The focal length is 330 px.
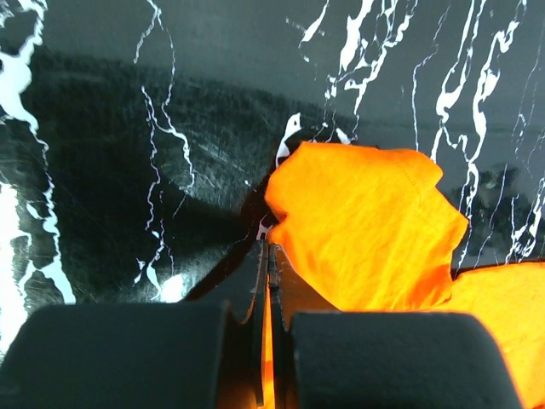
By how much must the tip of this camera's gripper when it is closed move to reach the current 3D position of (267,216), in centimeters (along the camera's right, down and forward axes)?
(-0.1, -1.5, 1.3)

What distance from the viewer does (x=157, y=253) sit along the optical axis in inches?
5.46

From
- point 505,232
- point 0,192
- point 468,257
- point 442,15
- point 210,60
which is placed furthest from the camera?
point 505,232

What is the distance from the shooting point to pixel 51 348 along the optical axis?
3.1cm

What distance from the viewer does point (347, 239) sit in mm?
188

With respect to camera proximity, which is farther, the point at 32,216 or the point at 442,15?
the point at 442,15

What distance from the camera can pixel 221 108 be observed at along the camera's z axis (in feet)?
0.451

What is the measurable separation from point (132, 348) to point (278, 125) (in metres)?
0.133

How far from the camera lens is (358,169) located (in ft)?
0.549

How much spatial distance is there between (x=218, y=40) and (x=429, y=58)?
0.132m

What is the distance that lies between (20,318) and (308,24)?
16.5 cm

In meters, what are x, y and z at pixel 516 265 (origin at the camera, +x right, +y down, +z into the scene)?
(0.240, 0.057, 0.324)

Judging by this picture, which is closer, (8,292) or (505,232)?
(8,292)

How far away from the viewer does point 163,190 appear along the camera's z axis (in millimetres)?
133

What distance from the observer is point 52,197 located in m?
0.114

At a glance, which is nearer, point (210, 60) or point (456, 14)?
point (210, 60)

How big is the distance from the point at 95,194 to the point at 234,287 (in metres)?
0.068

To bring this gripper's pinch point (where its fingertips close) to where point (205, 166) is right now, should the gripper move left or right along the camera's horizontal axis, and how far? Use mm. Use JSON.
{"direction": "left", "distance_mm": 27}

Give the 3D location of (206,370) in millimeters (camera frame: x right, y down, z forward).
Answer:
(-6, 15, 31)

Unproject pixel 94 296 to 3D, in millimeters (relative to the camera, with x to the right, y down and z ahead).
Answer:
(-71, 35, 130)

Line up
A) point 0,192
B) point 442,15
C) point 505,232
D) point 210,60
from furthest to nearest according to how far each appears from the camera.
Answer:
point 505,232 → point 442,15 → point 210,60 → point 0,192

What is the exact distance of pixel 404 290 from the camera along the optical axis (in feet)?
0.753

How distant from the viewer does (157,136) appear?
12.7 cm

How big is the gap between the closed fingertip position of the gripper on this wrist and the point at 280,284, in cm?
5.5

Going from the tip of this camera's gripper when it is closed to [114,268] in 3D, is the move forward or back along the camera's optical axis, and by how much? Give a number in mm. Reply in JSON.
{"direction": "back", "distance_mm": 18}

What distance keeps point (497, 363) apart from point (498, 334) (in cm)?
39.3

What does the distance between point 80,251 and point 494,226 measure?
309 mm
